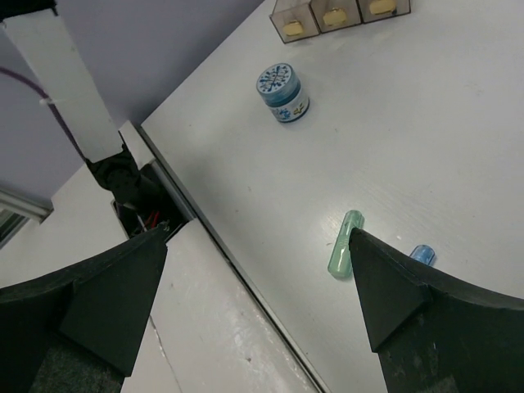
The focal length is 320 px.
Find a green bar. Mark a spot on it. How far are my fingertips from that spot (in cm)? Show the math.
Where the fingertips would meet: pixel (256, 235), depth ≈ 14.9 cm
Green bar: pixel (339, 266), depth ≈ 37.7 cm
Ahead = object depth - fingertip depth = 37.7 - 14.9 = 22.8 cm
Right of the fingertips ≈ 8.8 cm
Down from the fingertips ≈ 6.6 cm
Distance = sqrt(ahead^2 + right^2 + down^2) = sqrt(22.8^2 + 8.8^2 + 6.6^2) = 25.3 cm
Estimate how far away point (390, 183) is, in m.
0.403
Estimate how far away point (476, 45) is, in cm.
43.6
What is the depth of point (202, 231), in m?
0.503
